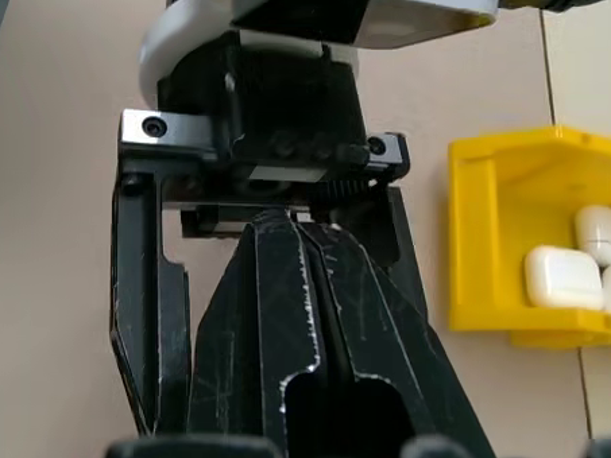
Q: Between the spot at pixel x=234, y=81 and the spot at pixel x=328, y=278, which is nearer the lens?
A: The spot at pixel x=328, y=278.
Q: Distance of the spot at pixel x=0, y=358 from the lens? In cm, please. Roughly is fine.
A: About 25 cm.
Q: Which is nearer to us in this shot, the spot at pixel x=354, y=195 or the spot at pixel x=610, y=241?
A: The spot at pixel x=354, y=195.
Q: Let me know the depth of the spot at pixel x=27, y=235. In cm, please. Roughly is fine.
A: About 27 cm.
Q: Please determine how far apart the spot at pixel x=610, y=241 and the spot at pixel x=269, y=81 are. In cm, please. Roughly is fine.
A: About 33 cm.
